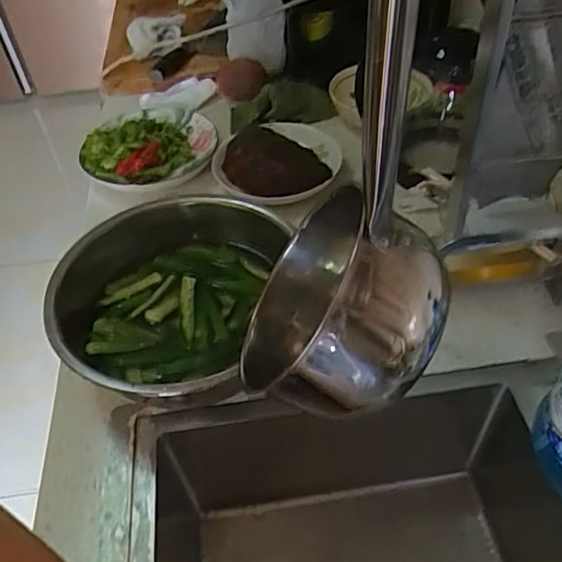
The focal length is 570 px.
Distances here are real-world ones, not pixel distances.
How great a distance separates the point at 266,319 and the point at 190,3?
2.760 ft

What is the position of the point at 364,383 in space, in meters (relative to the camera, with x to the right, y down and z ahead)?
(0.052, 0.064, 0.354)

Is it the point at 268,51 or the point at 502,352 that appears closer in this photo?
the point at 502,352

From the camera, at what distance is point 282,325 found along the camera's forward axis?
0.476m

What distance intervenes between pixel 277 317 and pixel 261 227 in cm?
20.7

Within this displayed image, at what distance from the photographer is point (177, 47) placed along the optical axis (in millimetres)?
923

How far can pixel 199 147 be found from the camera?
0.832 meters

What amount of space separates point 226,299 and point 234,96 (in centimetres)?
46.8

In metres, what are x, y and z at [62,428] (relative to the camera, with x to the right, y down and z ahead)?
(-0.218, 0.148, 0.569)

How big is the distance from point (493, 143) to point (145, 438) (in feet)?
1.396

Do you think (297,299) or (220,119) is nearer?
(297,299)

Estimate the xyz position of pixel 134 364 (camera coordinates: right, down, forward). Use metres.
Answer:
(-0.145, 0.083, 0.562)

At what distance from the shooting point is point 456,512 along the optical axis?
2.193ft

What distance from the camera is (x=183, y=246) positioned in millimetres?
676

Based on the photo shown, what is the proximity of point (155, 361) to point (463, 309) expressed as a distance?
0.328 metres

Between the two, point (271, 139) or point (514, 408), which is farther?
point (271, 139)

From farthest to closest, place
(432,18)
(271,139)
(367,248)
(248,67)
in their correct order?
(248,67) → (271,139) → (432,18) → (367,248)

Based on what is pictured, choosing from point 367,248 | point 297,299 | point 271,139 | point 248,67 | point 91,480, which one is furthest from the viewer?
point 248,67

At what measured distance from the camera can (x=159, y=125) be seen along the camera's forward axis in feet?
2.830

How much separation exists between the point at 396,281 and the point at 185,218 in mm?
366

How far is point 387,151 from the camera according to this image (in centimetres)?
29.8

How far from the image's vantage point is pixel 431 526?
2.199 ft

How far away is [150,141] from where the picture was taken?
2.650ft
